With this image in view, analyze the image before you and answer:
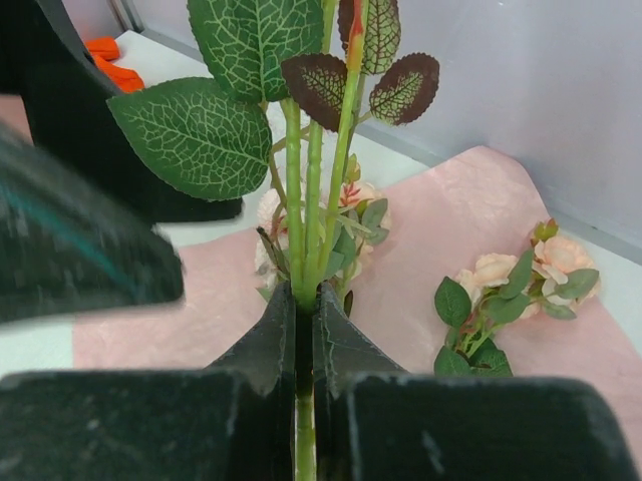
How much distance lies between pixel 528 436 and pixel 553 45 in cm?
44.5

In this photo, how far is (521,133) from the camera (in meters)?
0.474

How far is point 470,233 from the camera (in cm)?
48.6

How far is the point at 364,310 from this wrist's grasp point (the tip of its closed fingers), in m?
0.309

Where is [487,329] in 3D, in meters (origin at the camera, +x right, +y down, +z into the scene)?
(0.156, 0.084, 0.411)

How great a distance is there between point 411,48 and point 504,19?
10.3 centimetres

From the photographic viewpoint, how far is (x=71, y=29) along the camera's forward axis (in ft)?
0.519

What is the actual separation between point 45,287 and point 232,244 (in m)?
0.418

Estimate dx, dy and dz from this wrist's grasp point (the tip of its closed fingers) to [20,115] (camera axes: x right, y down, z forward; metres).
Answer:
(-0.104, -0.063, 0.005)

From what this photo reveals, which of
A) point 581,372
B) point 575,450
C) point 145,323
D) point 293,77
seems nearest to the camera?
point 575,450

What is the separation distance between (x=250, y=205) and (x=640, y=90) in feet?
1.317

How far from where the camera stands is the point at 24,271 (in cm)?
8.5

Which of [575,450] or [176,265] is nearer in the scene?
[575,450]

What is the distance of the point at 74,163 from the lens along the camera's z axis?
0.531 feet

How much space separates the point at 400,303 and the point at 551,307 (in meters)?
0.138

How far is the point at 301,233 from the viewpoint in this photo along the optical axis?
0.410 feet

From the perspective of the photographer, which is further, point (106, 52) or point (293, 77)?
point (106, 52)

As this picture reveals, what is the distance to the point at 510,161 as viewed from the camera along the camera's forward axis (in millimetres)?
495

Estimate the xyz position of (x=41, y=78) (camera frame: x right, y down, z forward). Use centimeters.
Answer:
(-10.1, -5.8, 15.3)

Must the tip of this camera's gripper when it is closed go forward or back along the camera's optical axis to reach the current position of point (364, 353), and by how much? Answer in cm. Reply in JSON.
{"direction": "back", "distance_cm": 6.3}

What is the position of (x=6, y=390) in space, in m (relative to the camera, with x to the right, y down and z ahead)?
(-0.025, 0.012, 0.033)

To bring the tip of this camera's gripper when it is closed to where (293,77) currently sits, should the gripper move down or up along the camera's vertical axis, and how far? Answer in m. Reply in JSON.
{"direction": "up", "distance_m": 0.059}

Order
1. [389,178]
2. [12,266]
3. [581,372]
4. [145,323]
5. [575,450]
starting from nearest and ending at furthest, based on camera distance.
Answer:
[575,450] < [12,266] < [581,372] < [145,323] < [389,178]

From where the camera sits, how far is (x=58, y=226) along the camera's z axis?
3.28 inches

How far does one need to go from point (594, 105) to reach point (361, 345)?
42.4 cm

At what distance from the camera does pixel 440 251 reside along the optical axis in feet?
1.573
